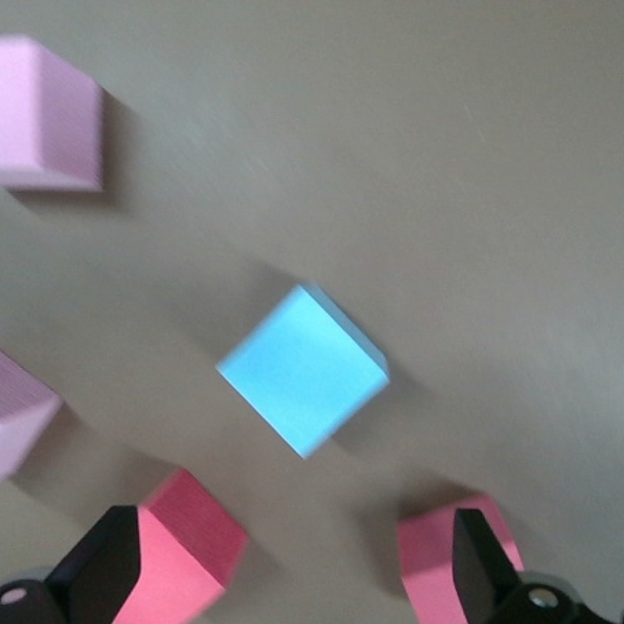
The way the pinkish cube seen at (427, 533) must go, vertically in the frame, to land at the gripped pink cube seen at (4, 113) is up.
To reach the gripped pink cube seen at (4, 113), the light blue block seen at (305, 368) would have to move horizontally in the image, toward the left.
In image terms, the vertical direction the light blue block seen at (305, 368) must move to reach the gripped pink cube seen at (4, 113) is up.
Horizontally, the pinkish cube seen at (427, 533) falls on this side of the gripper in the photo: right
